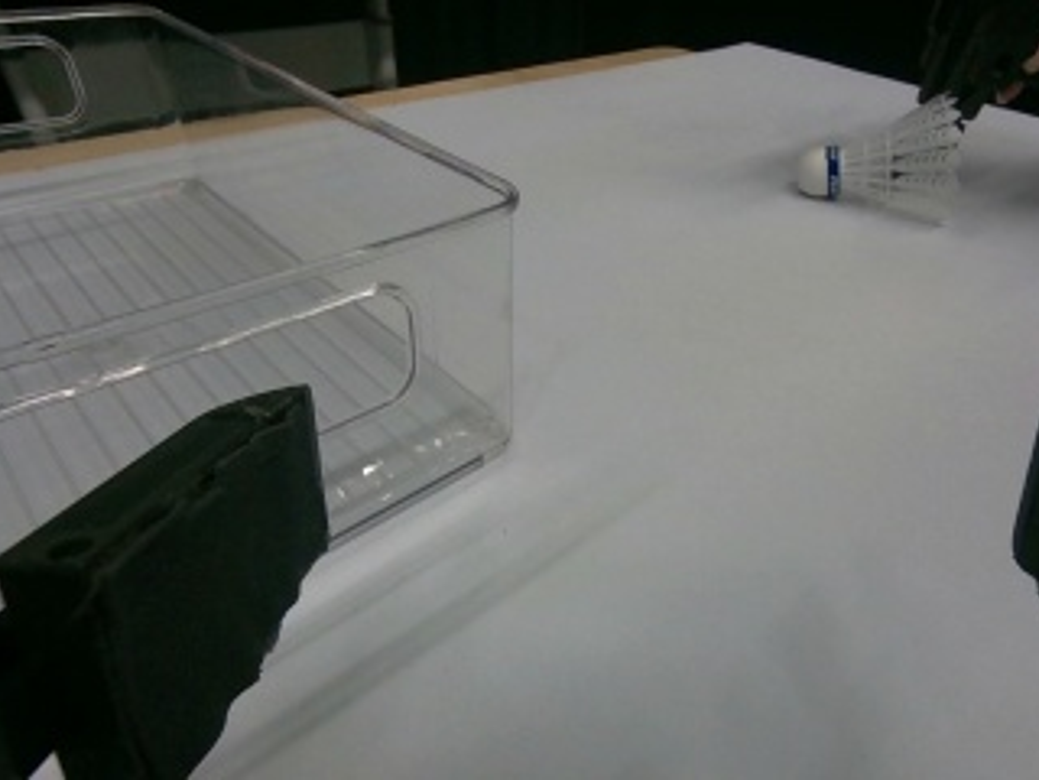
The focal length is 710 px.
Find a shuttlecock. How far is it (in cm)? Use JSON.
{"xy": [888, 160], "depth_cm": 37.0}
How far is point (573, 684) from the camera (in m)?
0.16
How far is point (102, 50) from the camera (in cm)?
29.7
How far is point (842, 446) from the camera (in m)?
0.23
